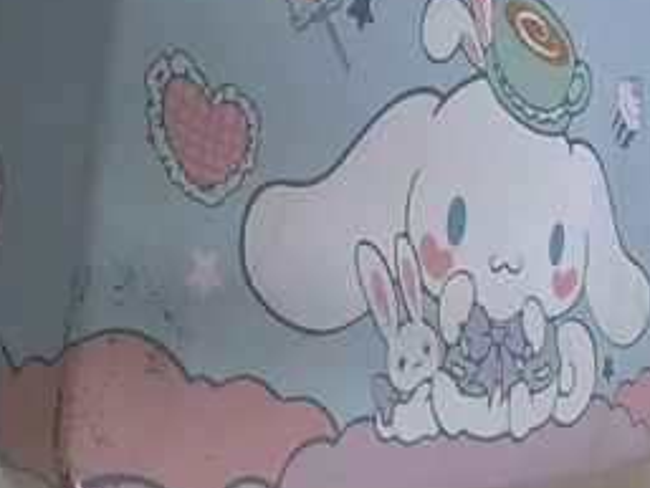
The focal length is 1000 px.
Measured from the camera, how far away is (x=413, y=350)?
15.7 cm

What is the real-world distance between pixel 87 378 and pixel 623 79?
0.458ft

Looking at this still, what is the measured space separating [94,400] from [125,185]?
24 millimetres

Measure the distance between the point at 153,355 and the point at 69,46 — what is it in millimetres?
37

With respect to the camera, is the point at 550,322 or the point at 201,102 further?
the point at 550,322

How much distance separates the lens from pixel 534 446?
0.616 feet

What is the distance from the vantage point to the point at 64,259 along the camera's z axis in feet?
0.366

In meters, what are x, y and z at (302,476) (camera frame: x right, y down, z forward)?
(-0.003, 0.032, 0.138)

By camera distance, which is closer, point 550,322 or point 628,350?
point 550,322

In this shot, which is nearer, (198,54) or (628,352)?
(198,54)

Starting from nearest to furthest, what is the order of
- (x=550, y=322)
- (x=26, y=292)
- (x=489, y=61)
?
1. (x=26, y=292)
2. (x=489, y=61)
3. (x=550, y=322)

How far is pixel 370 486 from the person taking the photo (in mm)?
150

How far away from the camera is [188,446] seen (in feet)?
0.400

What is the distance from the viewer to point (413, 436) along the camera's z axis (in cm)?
15.8

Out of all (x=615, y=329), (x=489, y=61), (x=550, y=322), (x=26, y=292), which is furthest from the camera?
(x=615, y=329)

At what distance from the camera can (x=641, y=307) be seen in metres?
0.221

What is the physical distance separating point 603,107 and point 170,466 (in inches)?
4.82

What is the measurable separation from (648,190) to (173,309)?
0.137 metres

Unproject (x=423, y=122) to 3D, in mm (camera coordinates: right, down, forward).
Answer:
(15, -19, 155)

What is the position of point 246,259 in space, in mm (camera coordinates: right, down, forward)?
(-10, 2, 128)

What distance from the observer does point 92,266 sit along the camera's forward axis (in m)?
0.111

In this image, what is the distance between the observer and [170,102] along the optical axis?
0.117 metres
